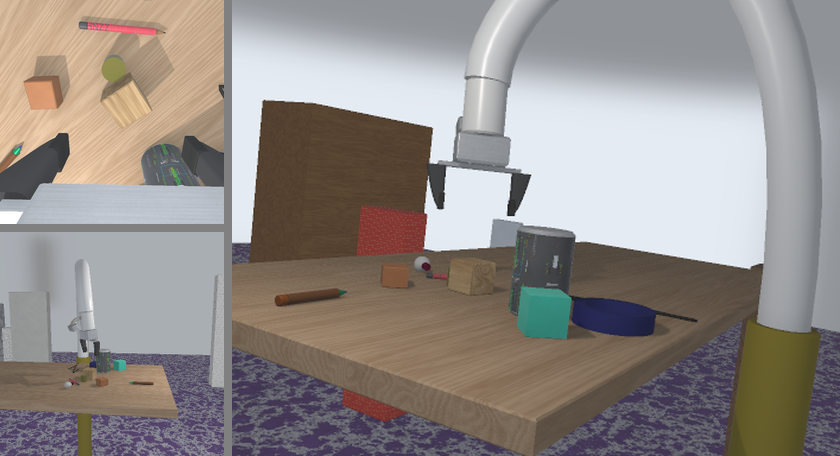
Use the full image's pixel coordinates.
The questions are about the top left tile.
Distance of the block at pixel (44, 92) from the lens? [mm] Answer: 204 millimeters.
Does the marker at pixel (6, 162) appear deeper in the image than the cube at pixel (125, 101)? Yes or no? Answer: Yes
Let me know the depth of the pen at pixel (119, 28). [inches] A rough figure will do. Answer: I'd say 7 inches.
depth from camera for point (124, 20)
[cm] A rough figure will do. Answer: Estimated at 19 centimeters.
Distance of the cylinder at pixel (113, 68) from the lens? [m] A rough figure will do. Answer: Approximately 0.19 meters.
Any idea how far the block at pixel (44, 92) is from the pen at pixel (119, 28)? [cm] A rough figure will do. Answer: About 12 centimeters apart.
